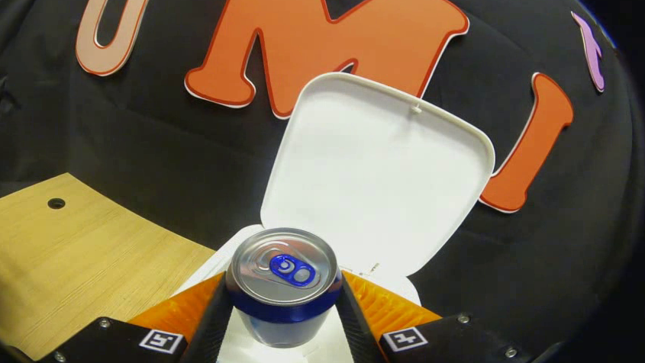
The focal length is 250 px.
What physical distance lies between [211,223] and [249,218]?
8.8cm

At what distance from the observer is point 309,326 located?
10.6 cm

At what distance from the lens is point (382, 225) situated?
213 mm

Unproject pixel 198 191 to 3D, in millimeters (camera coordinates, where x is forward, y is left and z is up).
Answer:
(386, 212, -22)

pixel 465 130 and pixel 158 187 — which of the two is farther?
pixel 158 187

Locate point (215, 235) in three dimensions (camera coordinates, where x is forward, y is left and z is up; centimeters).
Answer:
(44.2, 20.7, -12.4)

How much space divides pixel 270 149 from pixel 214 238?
25.9cm

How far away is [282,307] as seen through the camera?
92 millimetres

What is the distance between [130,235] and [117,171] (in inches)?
6.38

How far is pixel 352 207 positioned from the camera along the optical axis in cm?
21.0

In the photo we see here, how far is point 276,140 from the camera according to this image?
1.063ft

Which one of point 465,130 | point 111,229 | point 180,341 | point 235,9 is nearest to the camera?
point 180,341

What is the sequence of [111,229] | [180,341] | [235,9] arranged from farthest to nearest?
[111,229] > [235,9] > [180,341]

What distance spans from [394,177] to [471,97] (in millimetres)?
210

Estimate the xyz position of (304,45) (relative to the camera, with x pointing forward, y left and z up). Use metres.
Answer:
(0.253, 0.015, 0.185)

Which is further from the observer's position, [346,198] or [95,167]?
[95,167]

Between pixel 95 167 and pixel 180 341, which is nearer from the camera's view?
pixel 180 341

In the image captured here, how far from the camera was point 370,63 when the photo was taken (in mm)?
261

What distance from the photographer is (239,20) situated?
23.5 centimetres

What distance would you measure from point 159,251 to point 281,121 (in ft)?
1.273

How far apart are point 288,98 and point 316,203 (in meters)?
0.163

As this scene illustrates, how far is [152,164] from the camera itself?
1.204ft

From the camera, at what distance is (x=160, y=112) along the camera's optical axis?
0.311 m
